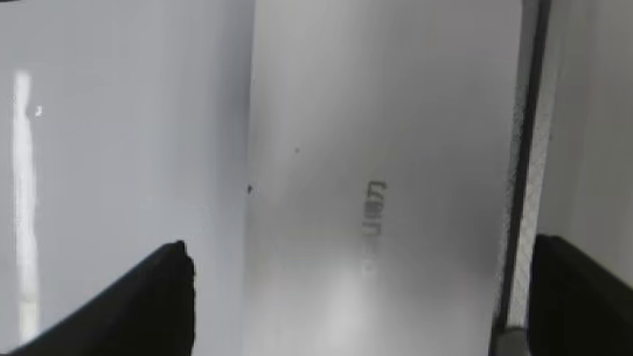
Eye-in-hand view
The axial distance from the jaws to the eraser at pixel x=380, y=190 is 2.0 cm.
